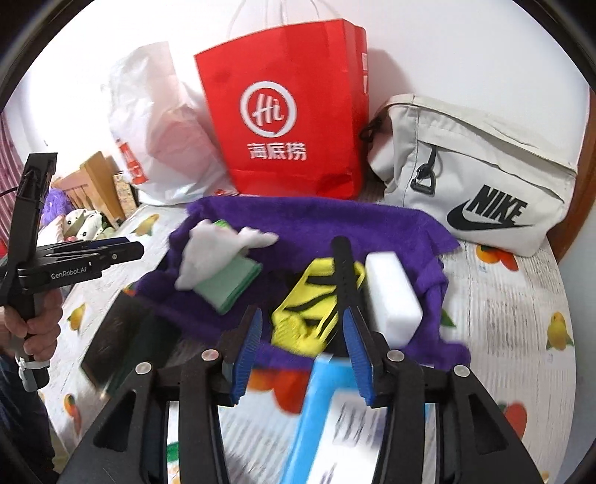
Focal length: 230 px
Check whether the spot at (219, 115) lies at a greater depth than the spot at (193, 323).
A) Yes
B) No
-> A
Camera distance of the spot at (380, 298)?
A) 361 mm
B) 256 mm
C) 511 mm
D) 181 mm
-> D
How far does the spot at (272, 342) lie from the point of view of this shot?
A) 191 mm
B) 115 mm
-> A
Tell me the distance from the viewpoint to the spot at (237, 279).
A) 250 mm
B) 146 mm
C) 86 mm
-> A
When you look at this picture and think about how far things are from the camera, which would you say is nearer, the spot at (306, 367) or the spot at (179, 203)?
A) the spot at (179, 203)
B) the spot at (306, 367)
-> B
